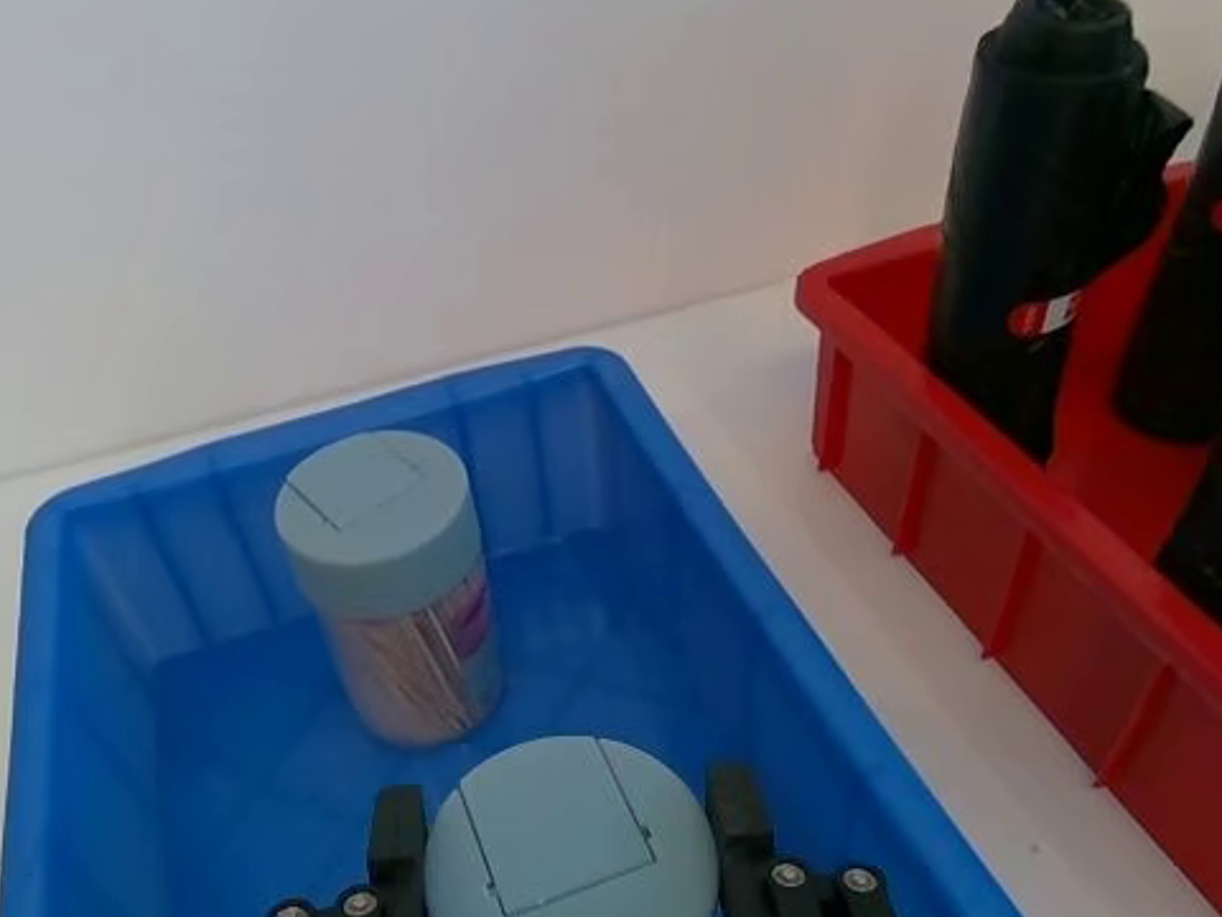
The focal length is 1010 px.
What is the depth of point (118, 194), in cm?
34.6
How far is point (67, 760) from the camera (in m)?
0.22
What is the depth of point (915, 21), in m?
0.39
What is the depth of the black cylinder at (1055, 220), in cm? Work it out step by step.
True span ≈ 4.8 cm
Edge pixels: (950, 187), (1134, 245)
Span in the image = √((1134 - 950)² + (245 - 187)²) = 193 px
Distance = focal length × true span / span in the image = 1010 × 4.8 / 193 = 25.1 cm
